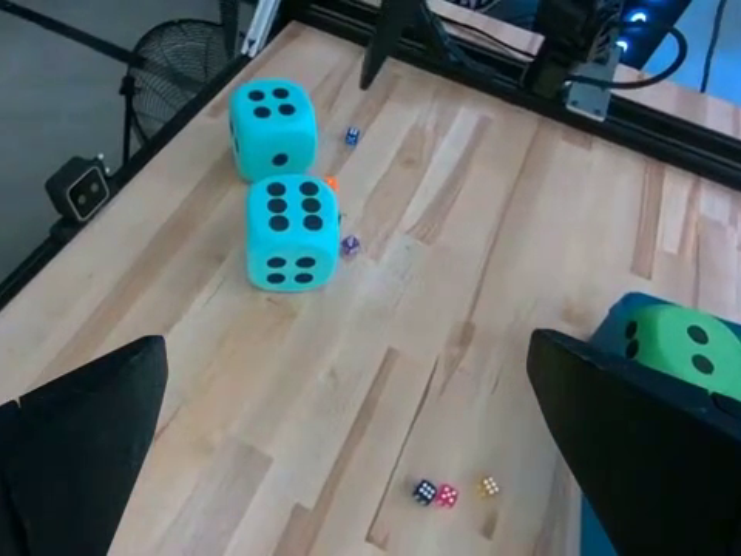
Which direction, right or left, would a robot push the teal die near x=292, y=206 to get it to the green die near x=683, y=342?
right

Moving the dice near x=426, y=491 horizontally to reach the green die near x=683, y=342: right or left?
right

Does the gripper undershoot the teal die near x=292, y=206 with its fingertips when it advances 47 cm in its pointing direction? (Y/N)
N

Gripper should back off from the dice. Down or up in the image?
up

